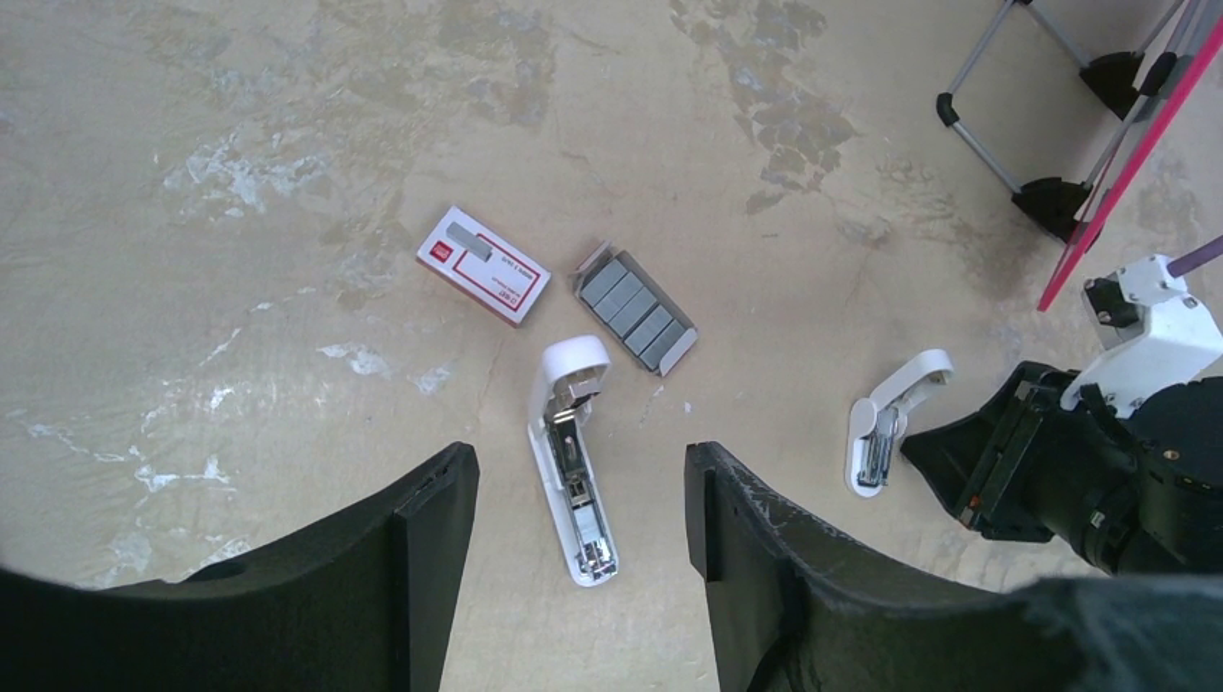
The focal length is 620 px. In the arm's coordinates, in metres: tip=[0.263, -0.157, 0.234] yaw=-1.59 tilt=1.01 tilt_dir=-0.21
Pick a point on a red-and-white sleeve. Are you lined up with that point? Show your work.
Red-and-white sleeve: pixel (482, 263)
Where the gripper would land if lowered vertically: (492, 451)
Offset right in the image ≈ -0.011 m
Offset up in the image ≈ 0.106 m
Image right, in the arm's axes = (cos(yaw), sin(yaw)) = (cos(-1.59), sin(-1.59)) = (-0.019, -1.000)
Image up, in the arm's axes = (-sin(yaw), cos(yaw)) = (1.000, -0.019)
Move = offset right * image right + offset up * image up = -0.011 * (-0.019, -1.000) + 0.106 * (1.000, -0.019) = (0.106, 0.009) m
Target = tip + move = (0.263, -0.157) + (0.106, 0.009) = (0.369, -0.148) m
Distance to move = sqrt(0.106^2 + 0.009^2) = 0.106 m
Lined up (within 0.02 m)? 0.106 >= 0.02, so no
